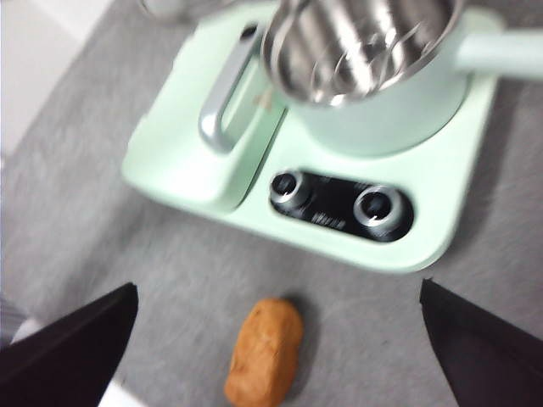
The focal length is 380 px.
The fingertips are 0.229 m off the table.
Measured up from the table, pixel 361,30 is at 0.095 m.
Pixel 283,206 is 0.063 m above the table.
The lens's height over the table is 0.339 m.
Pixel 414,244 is 0.055 m above the table.
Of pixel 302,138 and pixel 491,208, pixel 302,138 is higher.
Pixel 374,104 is 0.122 m above the table.
